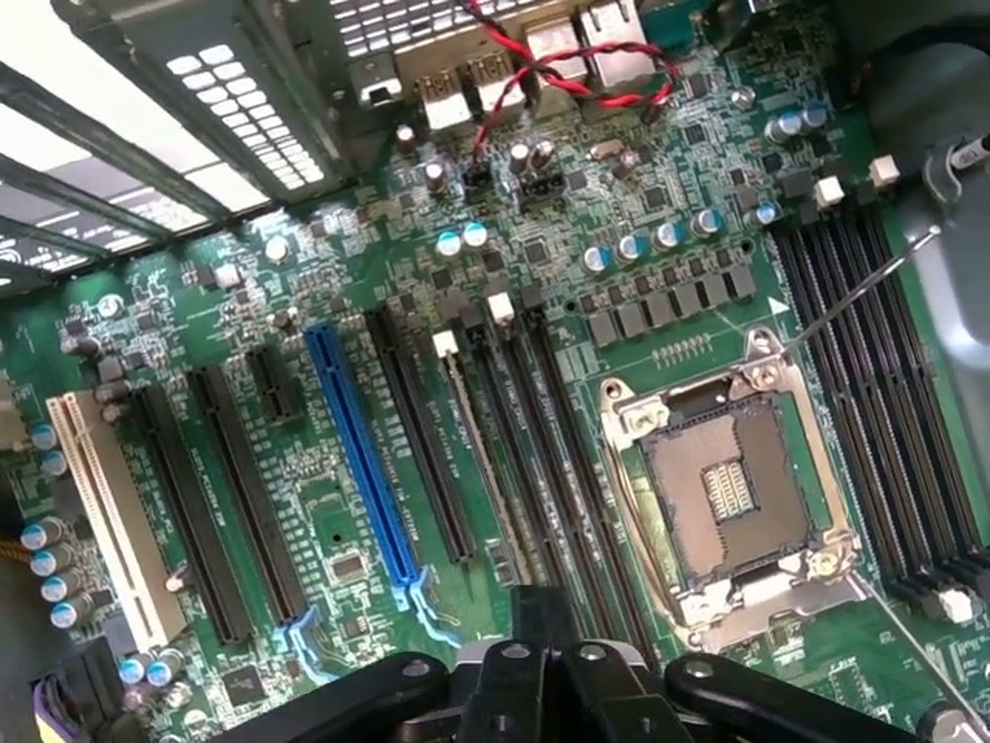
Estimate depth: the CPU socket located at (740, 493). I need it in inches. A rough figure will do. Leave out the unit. 9
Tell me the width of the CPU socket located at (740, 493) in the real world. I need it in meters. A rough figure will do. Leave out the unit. 0.08
